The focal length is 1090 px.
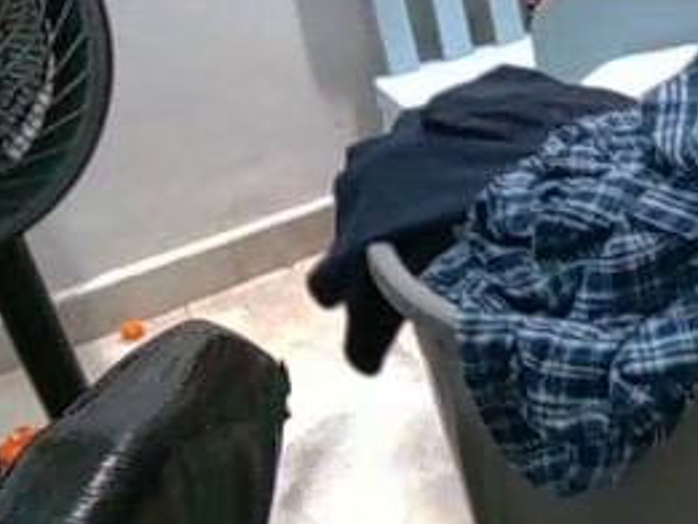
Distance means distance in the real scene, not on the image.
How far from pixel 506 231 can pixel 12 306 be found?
44.7cm

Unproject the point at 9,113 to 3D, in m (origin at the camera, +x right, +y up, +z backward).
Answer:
(-0.192, 0.084, -0.682)

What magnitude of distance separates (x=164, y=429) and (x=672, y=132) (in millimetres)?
504

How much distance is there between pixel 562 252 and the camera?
54.1 cm

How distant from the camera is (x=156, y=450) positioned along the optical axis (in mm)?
76

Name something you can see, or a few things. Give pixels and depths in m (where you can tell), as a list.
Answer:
- blue plaid shirt (629,252): 0.513 m
- grey laundry basket (683,495)

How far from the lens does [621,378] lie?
0.473 m

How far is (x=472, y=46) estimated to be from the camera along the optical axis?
1.713 m

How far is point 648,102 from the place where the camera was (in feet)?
1.856

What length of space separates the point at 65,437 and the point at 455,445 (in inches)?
24.25

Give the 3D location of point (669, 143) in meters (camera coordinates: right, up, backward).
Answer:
(0.163, 0.061, -0.539)

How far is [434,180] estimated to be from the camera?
0.635 meters

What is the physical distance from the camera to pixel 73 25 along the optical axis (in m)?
0.671

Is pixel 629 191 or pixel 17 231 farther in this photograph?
pixel 17 231

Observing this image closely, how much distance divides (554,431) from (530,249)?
0.112m

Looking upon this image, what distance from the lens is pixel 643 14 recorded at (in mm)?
777
